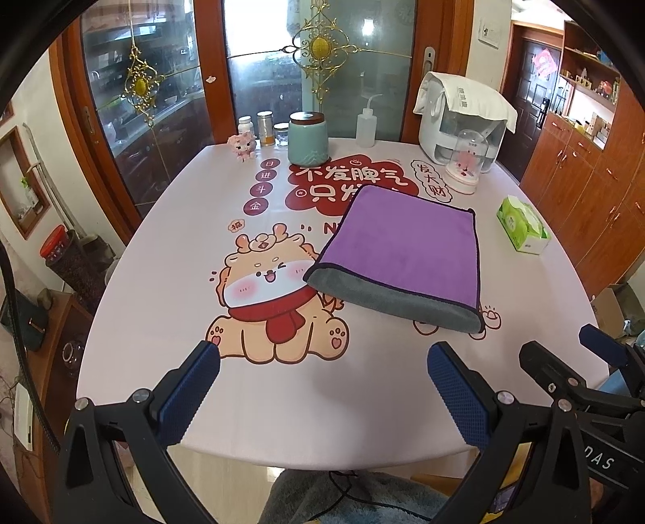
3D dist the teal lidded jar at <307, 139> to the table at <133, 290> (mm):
526
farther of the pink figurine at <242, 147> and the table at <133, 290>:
pink figurine
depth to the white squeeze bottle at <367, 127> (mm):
669
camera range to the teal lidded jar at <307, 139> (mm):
557
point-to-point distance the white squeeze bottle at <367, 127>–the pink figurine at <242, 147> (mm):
385
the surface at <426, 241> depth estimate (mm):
453
